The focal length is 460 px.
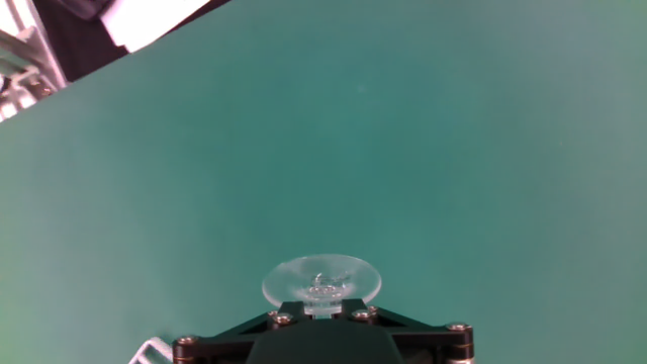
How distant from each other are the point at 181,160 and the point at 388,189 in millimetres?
226

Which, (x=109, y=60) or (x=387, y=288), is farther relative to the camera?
(x=109, y=60)

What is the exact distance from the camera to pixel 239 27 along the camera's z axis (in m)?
0.502

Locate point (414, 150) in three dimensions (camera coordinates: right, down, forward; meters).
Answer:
(0.093, -0.041, 0.483)

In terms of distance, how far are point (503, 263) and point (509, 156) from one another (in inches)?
4.36

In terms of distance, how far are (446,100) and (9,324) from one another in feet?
1.740

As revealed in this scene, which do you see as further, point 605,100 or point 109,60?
point 109,60

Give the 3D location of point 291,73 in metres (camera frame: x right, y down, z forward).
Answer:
(-0.039, -0.125, 0.496)

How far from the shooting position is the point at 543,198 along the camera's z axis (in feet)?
1.547

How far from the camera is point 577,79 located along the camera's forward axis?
477 mm

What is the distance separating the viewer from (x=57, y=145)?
1.660 feet

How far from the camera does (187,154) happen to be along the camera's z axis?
497mm

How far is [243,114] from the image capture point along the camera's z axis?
49.6cm

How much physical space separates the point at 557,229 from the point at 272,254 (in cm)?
29.5

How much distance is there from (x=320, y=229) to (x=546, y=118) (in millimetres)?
261

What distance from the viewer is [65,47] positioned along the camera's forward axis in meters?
0.510

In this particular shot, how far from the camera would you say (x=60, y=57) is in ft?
1.671

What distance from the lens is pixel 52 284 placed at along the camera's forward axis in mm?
496

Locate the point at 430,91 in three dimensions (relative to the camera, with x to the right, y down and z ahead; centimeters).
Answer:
(10.9, -10.3, 48.6)

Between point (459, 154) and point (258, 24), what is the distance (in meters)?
0.259
